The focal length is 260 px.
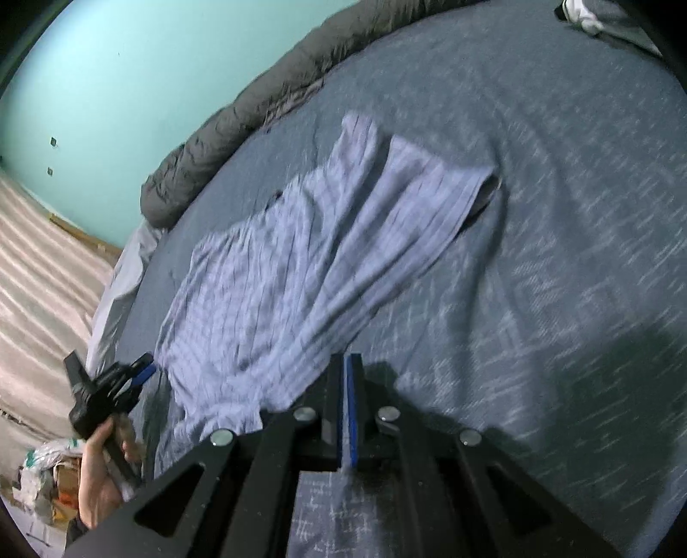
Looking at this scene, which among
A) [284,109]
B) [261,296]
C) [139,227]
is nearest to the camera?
[261,296]

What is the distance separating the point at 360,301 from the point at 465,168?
0.106 m

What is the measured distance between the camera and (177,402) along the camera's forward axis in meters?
0.257

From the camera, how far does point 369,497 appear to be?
9.1cm

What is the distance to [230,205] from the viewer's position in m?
0.435

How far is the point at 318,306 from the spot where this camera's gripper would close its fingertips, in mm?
48

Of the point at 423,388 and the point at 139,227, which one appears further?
the point at 139,227

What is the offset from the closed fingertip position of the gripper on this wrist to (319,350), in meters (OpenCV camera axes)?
(-0.014, -0.008, 0.021)

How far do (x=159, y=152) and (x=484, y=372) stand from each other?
1.584 metres

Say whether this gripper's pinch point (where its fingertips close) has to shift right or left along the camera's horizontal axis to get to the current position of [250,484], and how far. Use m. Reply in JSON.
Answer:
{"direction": "left", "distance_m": 0.024}

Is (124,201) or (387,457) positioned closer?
(387,457)

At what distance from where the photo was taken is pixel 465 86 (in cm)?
17.3

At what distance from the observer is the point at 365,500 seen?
0.091 m

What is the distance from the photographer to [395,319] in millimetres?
134

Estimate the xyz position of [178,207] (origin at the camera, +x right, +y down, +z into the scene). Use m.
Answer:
(-0.648, -0.365, 0.868)

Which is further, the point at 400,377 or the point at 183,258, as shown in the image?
the point at 183,258

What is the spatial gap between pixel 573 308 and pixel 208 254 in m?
0.392

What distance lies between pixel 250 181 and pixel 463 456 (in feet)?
1.614

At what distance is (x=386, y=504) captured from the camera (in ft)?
0.278

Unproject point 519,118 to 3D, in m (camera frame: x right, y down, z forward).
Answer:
(0.123, -0.127, 0.123)

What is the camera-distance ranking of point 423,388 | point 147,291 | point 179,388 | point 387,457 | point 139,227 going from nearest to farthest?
point 387,457
point 423,388
point 179,388
point 147,291
point 139,227

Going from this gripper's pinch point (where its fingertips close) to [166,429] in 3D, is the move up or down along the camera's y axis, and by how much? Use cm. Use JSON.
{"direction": "down", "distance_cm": 12.7}

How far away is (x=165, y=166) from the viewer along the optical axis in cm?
87.4

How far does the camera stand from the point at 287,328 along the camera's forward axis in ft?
0.572

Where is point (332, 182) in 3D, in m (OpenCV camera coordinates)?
(-0.008, -0.097, 0.206)

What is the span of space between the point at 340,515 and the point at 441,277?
0.408ft

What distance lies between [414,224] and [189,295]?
32.4cm
